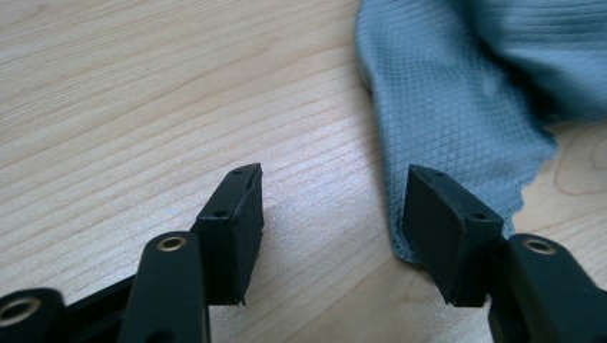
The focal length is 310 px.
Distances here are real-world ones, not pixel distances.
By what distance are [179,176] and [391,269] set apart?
84 mm

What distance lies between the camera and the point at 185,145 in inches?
4.97

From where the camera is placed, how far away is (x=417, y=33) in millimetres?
153

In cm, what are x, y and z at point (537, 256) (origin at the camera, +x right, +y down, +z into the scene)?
(4.6, 1.7, 6.1)

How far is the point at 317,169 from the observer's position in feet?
0.40

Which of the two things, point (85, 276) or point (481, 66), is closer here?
point (85, 276)

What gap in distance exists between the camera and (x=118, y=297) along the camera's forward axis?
0.208 ft

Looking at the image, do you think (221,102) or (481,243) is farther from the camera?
(221,102)

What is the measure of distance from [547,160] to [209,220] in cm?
13.2

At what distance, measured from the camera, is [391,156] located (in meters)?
0.10

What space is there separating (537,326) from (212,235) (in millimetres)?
61

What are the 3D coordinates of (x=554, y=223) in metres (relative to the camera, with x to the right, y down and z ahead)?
(0.090, 0.019, 0.110)

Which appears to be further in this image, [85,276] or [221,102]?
[221,102]

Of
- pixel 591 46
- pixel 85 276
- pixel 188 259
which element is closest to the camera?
pixel 188 259

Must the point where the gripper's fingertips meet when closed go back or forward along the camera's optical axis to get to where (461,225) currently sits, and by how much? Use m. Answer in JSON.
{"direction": "back", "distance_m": 0.047}

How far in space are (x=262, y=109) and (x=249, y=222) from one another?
0.07m

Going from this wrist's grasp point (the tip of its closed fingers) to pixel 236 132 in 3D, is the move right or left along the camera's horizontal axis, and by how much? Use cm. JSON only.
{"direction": "left", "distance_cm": 3.7}

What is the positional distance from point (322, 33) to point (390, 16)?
3.5cm

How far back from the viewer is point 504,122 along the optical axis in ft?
0.39

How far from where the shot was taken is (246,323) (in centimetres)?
9.3

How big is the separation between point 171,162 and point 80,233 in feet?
0.13

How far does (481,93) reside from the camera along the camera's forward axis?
0.420 ft

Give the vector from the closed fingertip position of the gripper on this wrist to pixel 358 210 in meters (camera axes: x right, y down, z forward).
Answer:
(0.010, 0.007, -0.001)

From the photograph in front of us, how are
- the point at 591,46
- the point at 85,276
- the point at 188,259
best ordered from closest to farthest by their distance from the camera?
1. the point at 188,259
2. the point at 85,276
3. the point at 591,46

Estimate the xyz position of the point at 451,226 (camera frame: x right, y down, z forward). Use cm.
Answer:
(3.3, 1.2, 7.0)

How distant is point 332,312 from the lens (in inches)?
3.73

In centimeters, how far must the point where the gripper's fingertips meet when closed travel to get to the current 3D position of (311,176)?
1.1
